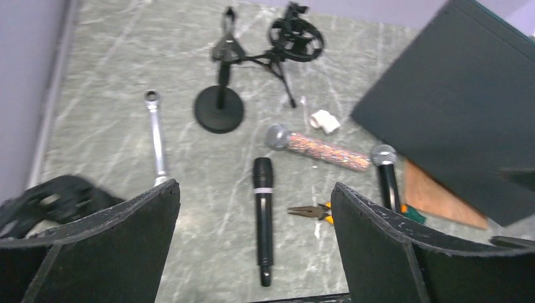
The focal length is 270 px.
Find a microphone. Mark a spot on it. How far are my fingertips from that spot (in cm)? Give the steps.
Where the fingertips would meet: at (255, 185), depth ≈ 14.9 cm
Microphone: at (263, 217), depth ≈ 51.0 cm
Forward = object depth − fingertip depth = 51.0 − 14.9 = 36.1 cm
Right of the fingertips ≈ 0.0 cm
Down from the fingertips ≈ 10.3 cm
Distance = √(forward² + right² + down²) = √(36.1² + 0.0² + 10.3²) = 37.5 cm
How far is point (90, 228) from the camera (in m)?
0.08
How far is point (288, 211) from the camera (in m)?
0.55
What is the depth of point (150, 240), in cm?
11.0
